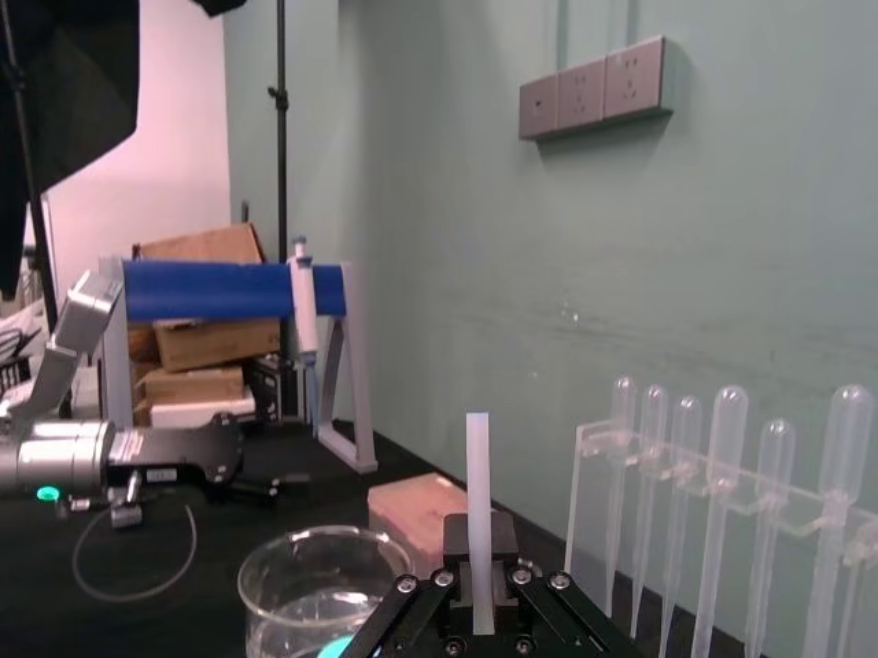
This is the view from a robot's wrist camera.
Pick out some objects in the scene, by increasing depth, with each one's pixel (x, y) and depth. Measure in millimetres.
pipette: [852, 406]; 225 mm
pipette: [777, 439]; 242 mm
clear test tube rack: [797, 513]; 245 mm
pipette: [730, 406]; 257 mm
pipette: [686, 418]; 282 mm
pipette: [653, 411]; 303 mm
pipette: [624, 391]; 321 mm
glass beaker: [303, 591]; 322 mm
cardboard box: [413, 512]; 503 mm
pipette: [302, 284]; 661 mm
cardboard box: [159, 387]; 1708 mm
cardboard box: [183, 346]; 1790 mm

